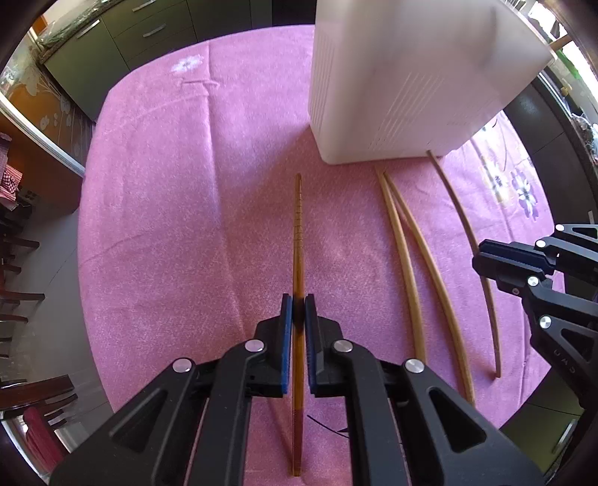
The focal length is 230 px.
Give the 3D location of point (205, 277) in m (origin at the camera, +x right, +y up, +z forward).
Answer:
(-0.062, -0.022, 0.147)

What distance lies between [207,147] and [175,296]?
12.0cm

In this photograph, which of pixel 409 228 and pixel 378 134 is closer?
pixel 378 134

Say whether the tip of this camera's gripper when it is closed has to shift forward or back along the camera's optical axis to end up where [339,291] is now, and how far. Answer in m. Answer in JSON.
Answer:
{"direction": "forward", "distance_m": 0.020}

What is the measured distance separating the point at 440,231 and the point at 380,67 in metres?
0.138

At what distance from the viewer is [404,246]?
0.154 meters

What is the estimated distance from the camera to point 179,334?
0.139 m

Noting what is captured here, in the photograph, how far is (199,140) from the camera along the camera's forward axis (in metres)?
0.169

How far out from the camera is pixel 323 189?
0.164 metres

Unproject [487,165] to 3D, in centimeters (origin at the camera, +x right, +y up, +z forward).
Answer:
(21.7, 9.0, 18.2)

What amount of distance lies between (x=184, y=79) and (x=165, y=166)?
12.4 centimetres

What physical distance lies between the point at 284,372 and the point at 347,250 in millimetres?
102

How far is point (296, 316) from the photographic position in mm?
115

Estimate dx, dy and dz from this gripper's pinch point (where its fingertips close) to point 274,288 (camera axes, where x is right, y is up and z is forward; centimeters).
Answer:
(-1.4, 0.7, 1.8)

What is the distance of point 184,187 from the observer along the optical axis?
0.160 meters

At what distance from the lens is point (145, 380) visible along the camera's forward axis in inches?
5.05

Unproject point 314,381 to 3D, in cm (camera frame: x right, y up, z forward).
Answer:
(0.6, -4.5, 6.6)

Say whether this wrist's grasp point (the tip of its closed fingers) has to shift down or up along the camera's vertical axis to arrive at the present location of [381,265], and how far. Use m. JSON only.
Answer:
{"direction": "up", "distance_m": 0.021}

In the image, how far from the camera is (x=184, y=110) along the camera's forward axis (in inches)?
6.96

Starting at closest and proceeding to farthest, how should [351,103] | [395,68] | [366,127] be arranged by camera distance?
1. [395,68]
2. [351,103]
3. [366,127]

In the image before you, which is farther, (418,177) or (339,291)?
(418,177)

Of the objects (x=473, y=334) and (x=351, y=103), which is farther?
(x=473, y=334)

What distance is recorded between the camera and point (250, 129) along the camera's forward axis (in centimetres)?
17.3

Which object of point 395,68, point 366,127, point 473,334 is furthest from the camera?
point 473,334

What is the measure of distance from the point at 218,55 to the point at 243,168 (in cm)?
18.5

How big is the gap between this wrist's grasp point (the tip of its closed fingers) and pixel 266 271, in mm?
33

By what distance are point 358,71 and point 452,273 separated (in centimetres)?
16.1
